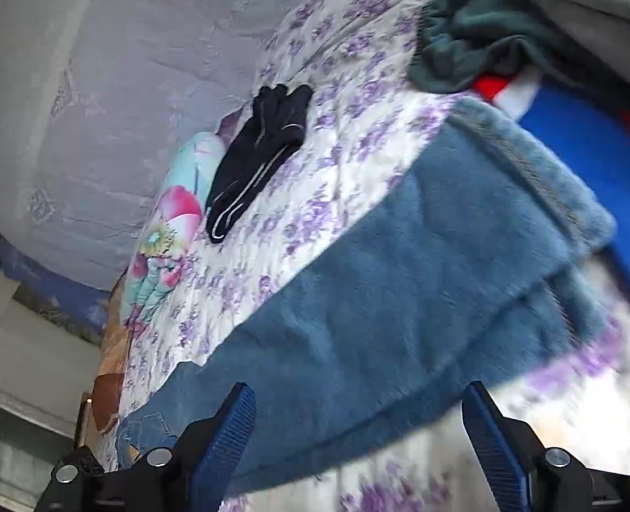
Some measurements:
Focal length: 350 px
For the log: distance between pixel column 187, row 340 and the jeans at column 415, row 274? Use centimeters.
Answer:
Roughly 44.7 cm in a straight line.
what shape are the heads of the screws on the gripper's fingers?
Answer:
round
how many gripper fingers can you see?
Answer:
two
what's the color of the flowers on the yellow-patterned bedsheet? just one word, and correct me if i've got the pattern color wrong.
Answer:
purple
